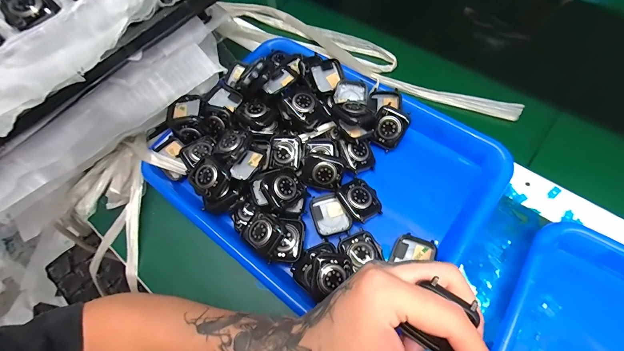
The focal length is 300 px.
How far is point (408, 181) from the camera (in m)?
0.291
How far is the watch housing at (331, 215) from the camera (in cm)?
30.7
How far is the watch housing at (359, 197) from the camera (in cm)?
30.3
